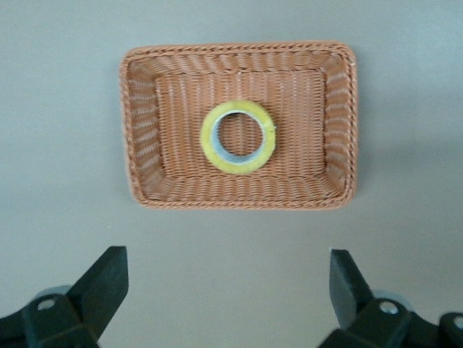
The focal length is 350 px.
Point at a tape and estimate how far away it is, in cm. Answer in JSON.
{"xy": [229, 163], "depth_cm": 53.3}
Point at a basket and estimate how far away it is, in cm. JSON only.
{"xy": [303, 81], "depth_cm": 54.7}
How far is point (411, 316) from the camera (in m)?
0.103
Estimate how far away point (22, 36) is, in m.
0.568
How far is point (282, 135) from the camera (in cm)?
56.2
